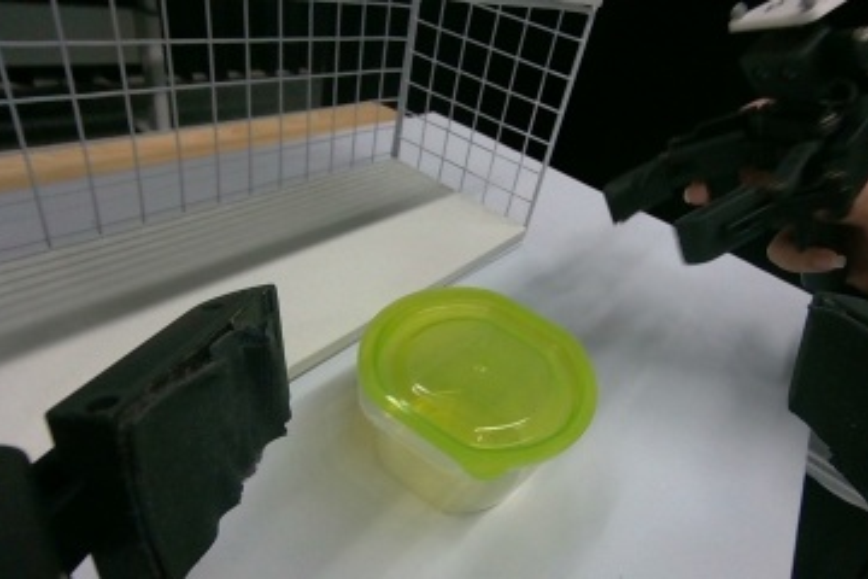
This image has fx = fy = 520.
1. Could you tell me the width of the lid @ column 473, row 367, in cm?
approx. 10.0cm
2. Depth reading at the lid @ column 473, row 367, in cm?
approx. 23.2cm
